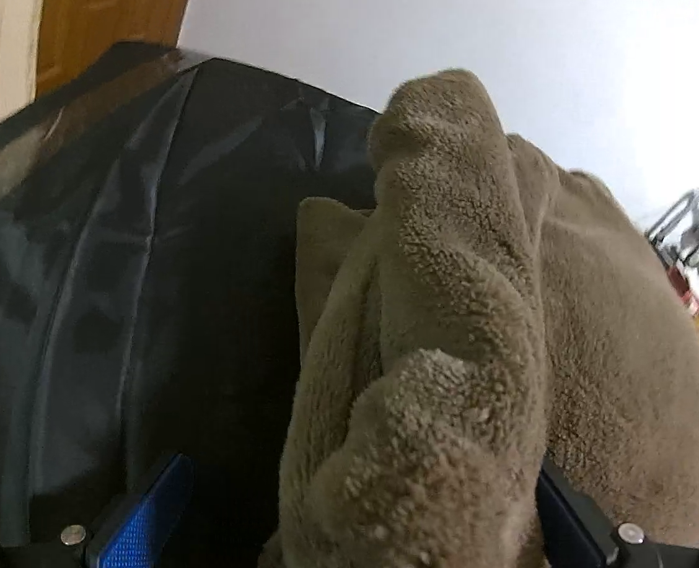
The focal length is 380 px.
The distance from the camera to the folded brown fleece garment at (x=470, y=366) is 7.2 cm.
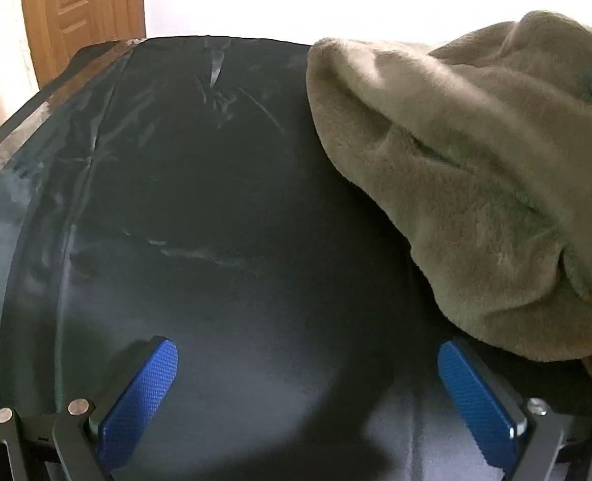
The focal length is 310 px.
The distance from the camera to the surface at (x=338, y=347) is 14.6 cm.
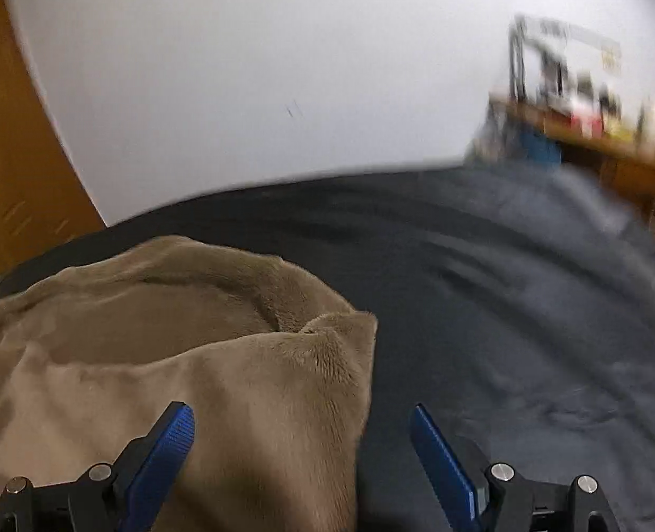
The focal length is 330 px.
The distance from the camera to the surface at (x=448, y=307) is 25.3 cm.
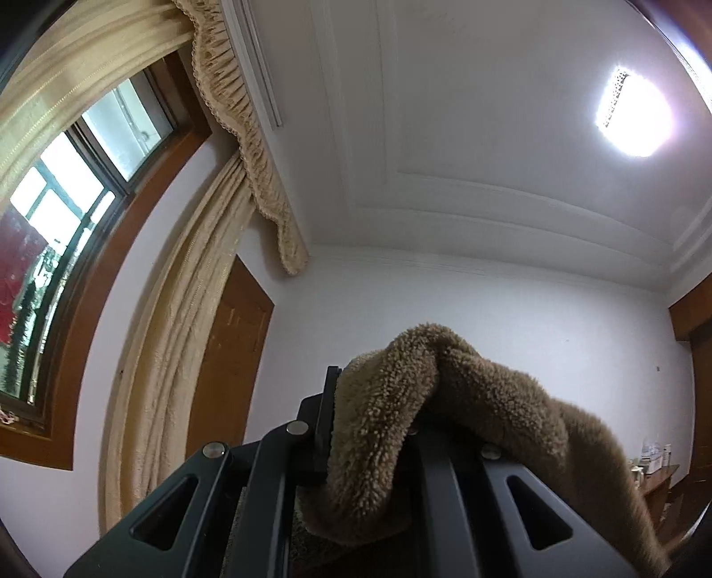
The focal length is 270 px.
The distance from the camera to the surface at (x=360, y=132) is 155.1 cm.
